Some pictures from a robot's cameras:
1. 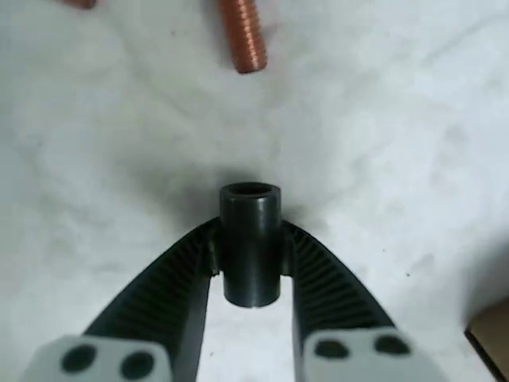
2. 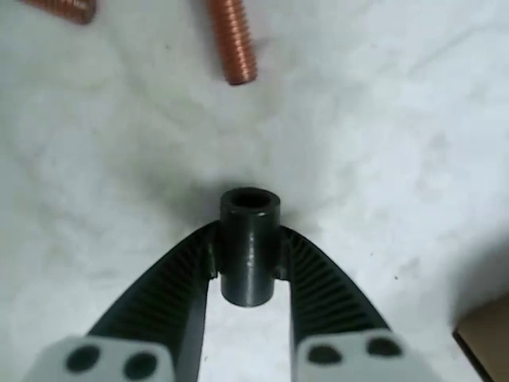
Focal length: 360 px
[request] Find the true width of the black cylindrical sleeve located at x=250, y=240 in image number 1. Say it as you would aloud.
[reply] Nineteen millimetres
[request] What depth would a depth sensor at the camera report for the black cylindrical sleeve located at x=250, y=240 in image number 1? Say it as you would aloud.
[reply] One hundred three millimetres
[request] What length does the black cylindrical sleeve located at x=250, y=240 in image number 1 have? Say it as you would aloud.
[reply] Thirty-nine millimetres
